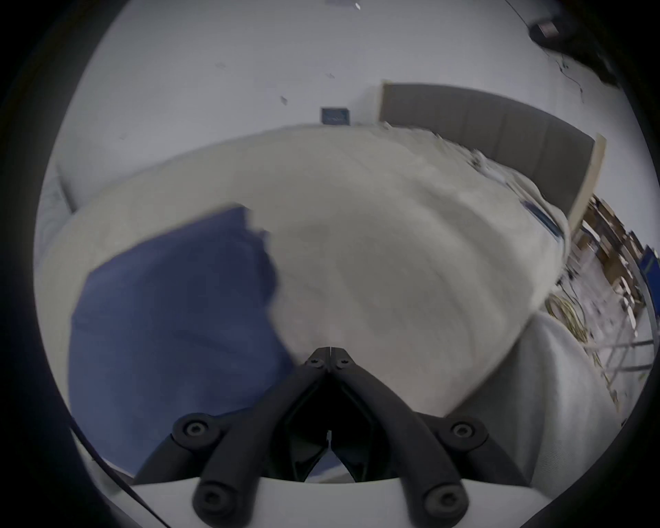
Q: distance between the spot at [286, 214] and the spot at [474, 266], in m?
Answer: Roughly 0.218 meters
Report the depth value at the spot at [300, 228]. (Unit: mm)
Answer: Roughly 199 millimeters
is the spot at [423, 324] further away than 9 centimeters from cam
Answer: Yes
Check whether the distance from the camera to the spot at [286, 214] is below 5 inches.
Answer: No
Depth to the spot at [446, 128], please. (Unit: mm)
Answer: Roughly 569 millimeters
